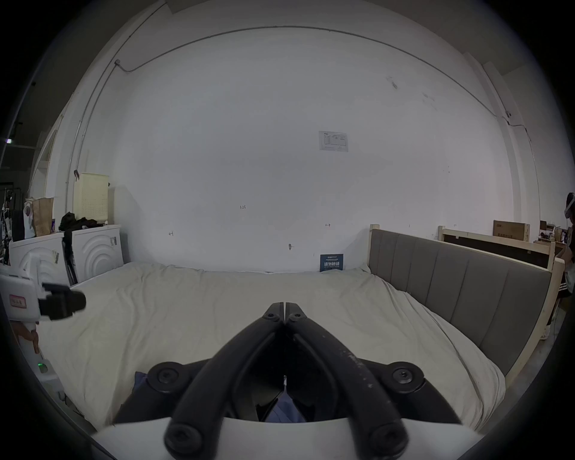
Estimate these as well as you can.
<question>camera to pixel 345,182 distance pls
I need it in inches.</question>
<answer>Roughly 45.8 in.</answer>
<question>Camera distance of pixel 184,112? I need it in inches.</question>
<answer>Roughly 42.5 in.</answer>
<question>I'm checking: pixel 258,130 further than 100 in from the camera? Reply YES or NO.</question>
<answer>NO</answer>
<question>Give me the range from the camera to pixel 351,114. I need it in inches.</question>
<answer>Looks like 43.6 in.</answer>
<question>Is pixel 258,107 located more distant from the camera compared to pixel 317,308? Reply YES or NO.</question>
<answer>YES</answer>
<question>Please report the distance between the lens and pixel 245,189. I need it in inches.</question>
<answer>Somewhere near 45.7 in.</answer>
